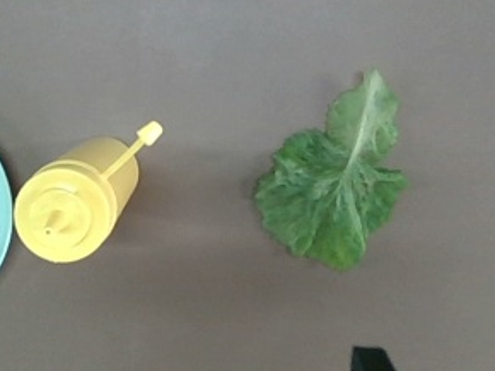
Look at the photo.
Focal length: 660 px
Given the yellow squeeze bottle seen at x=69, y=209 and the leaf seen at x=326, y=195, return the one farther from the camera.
The leaf.

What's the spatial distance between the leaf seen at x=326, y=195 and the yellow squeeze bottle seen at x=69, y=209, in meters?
0.247 meters.

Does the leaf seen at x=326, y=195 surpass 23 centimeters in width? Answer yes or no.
No.

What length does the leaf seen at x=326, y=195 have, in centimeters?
16.2 centimeters.

